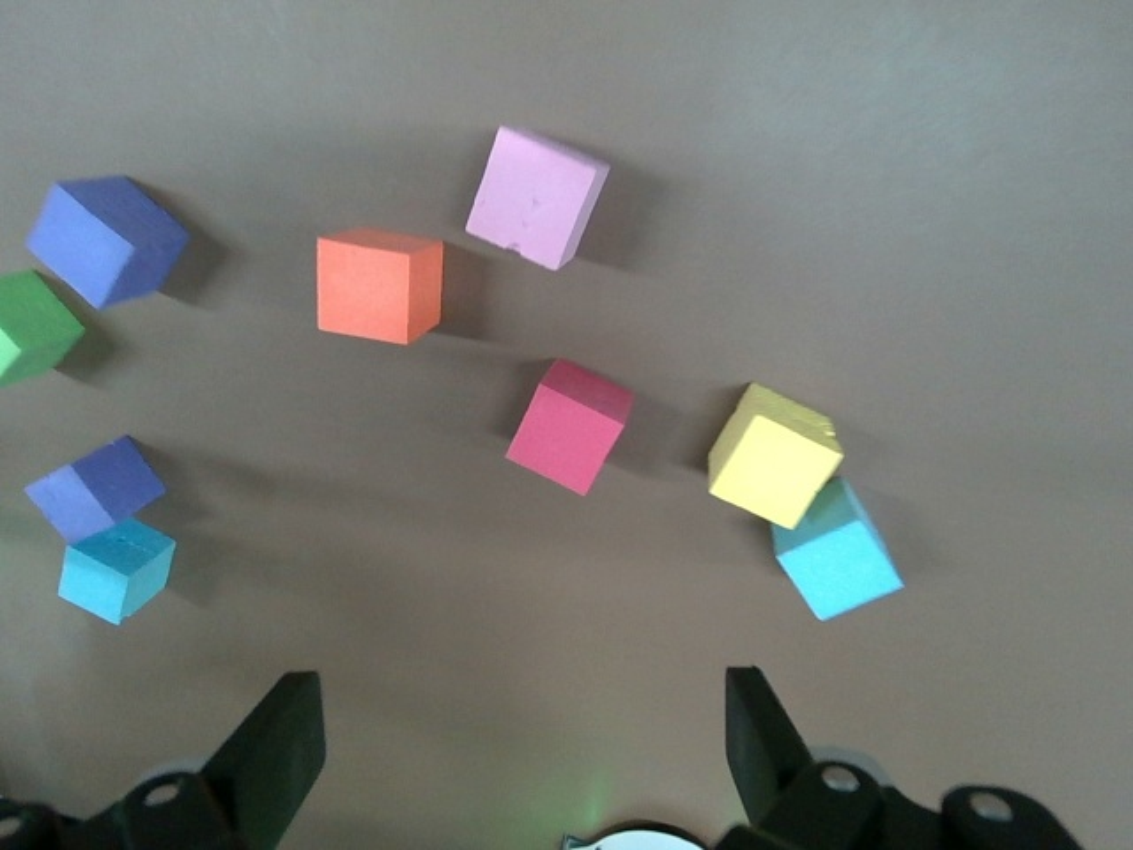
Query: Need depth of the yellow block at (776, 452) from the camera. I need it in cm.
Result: Roughly 42.2 centimetres from the viewpoint.
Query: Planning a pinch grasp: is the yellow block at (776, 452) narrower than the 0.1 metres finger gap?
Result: Yes
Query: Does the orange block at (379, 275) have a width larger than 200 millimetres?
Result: No
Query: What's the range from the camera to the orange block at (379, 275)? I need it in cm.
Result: The camera is 42.4 centimetres from the orange block at (379, 275).
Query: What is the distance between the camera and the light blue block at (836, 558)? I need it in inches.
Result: Maybe 17.3 inches.
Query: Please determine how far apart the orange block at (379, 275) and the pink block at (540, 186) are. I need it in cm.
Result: Around 11.6 centimetres.
